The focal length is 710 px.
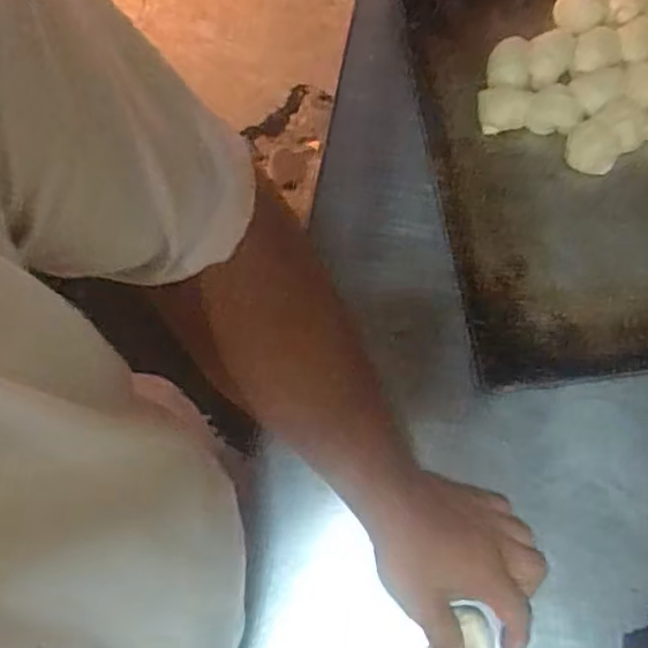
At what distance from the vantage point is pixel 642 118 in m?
0.622

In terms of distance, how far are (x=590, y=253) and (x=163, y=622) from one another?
1.561ft

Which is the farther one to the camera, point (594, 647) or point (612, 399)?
point (612, 399)

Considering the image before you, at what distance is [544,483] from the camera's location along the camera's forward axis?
55.0 centimetres

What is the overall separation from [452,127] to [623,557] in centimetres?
40.1

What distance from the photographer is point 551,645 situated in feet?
1.645

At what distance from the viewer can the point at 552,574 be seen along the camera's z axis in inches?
20.62

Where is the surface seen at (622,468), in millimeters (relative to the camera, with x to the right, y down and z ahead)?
(243, 118, 555)

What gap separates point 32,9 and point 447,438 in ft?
1.387

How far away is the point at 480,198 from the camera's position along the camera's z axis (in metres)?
0.637

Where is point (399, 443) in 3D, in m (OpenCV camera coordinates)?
(0.059, 0.093, 0.544)

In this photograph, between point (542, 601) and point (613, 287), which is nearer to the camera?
point (542, 601)

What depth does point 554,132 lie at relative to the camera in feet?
2.123

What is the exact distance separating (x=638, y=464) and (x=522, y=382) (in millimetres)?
115

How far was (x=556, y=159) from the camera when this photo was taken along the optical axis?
2.115 feet

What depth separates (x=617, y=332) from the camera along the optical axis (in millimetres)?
586

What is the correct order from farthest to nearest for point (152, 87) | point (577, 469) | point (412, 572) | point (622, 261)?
point (622, 261) > point (577, 469) > point (412, 572) > point (152, 87)

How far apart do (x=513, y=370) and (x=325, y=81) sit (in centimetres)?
128.0

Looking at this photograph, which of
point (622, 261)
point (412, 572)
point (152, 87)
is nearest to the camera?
point (152, 87)

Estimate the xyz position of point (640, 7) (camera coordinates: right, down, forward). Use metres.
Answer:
(0.305, -0.303, 0.673)

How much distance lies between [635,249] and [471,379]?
7.83 inches

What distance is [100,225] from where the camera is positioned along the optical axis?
11.43 inches

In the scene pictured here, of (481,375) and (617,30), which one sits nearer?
(481,375)
